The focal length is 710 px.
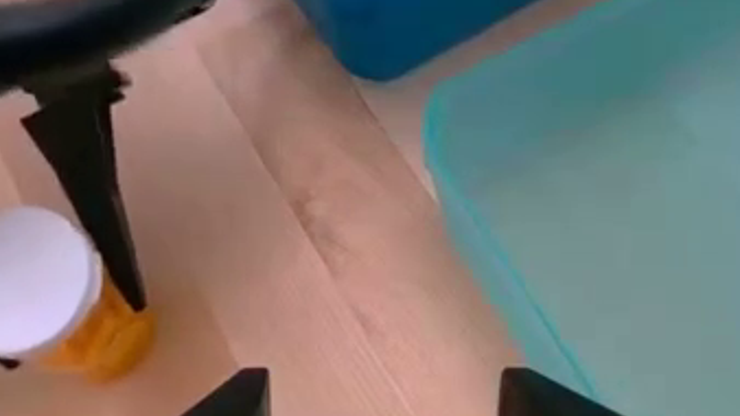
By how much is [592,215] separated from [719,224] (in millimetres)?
43

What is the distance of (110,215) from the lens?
0.683 feet

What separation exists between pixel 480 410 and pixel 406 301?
1.78 inches

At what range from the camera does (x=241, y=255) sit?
26.0 cm

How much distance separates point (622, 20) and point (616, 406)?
4.77 inches

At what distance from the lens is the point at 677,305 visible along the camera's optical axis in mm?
245

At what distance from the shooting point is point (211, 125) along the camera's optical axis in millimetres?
282

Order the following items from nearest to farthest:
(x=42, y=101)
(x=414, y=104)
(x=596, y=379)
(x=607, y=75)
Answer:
(x=42, y=101) → (x=596, y=379) → (x=607, y=75) → (x=414, y=104)

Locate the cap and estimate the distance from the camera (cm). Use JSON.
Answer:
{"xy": [25, 283], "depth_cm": 18.9}

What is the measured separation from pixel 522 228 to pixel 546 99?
4.5 centimetres

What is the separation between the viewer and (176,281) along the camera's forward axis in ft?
0.844

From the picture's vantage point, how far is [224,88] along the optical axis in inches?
11.34

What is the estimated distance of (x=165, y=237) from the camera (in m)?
0.264

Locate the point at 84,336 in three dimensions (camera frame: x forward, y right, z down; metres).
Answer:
(0.209, -0.088, 0.039)

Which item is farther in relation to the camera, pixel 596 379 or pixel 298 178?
pixel 298 178

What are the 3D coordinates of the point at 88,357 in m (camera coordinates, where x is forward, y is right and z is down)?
(0.220, -0.092, 0.049)

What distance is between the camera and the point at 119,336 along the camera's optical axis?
0.748 ft

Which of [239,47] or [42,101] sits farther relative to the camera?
[239,47]
